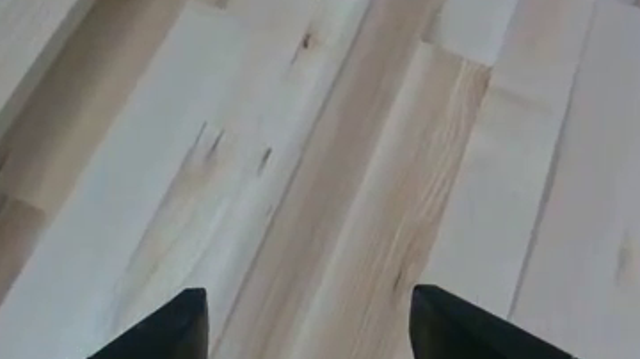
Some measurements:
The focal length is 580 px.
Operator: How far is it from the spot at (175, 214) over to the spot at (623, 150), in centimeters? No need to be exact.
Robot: Measured in 3D, the distance from the spot at (175, 214) to the spot at (623, 150) is 24 cm.
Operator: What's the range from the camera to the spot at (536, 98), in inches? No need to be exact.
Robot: In this image, the depth of the spot at (536, 98) is roughly 13 in.
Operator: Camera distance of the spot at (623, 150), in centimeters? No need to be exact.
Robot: From where the picture was taken, the spot at (623, 150) is about 33 cm away.
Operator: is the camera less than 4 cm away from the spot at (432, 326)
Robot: no
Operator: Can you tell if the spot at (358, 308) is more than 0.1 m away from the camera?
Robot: yes
